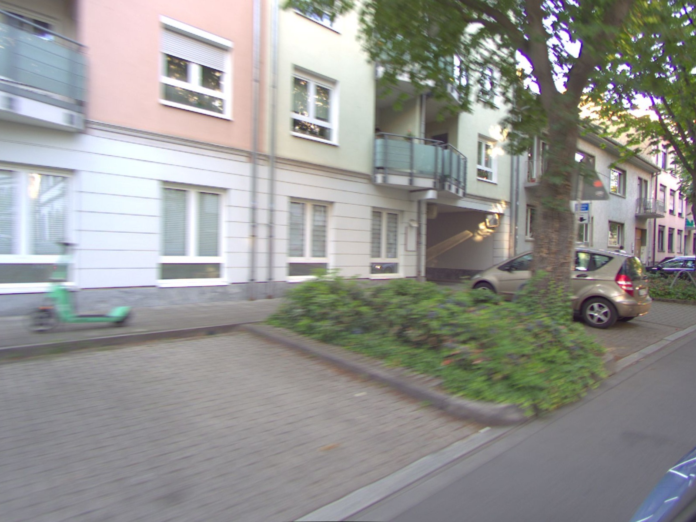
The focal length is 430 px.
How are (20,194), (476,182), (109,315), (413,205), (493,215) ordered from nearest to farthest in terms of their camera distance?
(109,315)
(20,194)
(413,205)
(476,182)
(493,215)

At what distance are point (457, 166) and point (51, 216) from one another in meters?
10.8

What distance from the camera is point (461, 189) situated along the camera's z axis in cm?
1424

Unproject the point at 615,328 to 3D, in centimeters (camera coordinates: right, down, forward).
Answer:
(530, 129, 873)

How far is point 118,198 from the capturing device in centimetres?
771

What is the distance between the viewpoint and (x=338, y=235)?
445 inches

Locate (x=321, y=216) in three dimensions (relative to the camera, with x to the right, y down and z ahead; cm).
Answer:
(-70, -110, 1117)

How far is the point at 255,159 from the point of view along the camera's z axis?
9.39 meters

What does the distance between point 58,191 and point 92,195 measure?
1.68 ft

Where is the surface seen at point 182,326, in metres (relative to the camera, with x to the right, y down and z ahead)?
(-2.41, 0.92, 6.25)

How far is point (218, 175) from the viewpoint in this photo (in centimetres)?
899

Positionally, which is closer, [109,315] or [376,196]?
[109,315]

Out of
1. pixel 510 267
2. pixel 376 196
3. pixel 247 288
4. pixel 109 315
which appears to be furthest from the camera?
pixel 376 196

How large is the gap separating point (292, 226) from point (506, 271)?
5294mm

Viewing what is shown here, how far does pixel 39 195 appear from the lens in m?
7.09

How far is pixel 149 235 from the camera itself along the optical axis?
806 centimetres

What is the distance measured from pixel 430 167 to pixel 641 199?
79.3ft

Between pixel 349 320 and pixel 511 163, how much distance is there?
13198 millimetres

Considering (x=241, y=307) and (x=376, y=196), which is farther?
(x=376, y=196)

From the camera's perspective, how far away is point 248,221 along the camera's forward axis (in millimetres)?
9508

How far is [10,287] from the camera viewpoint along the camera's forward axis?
269 inches

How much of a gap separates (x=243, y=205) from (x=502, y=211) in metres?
11.6

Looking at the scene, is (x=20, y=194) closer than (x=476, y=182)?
Yes
